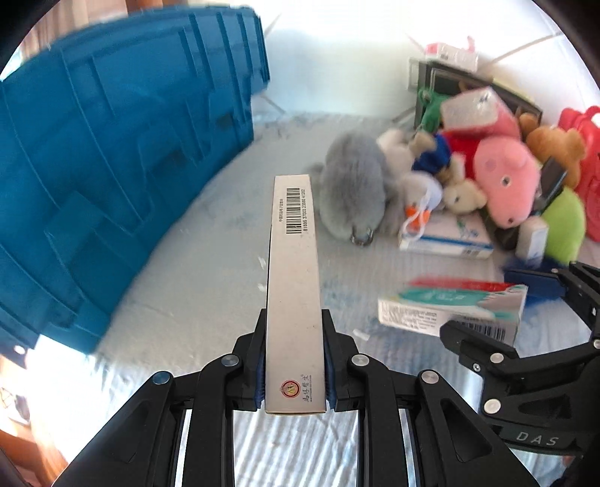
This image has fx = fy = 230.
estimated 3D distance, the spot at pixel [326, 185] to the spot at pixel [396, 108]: 42.9 cm
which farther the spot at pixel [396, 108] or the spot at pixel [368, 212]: the spot at pixel [396, 108]
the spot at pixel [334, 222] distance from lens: 21.8 cm
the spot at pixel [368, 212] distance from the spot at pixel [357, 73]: 45.4 cm
